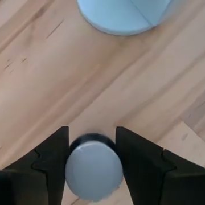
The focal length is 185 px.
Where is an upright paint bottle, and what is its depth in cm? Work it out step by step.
Position in the image: (93, 169)
Edge pixels: (65, 167), (122, 167)
Size in the image = 122 - 65 = 57 px
Actual size ~ 2.7 cm
Distance from the camera = focal length * actual size / size in the image = 185 * 2.7 / 57 = 8.8 cm
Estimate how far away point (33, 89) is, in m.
0.194
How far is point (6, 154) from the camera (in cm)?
19.0
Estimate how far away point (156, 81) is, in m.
0.179
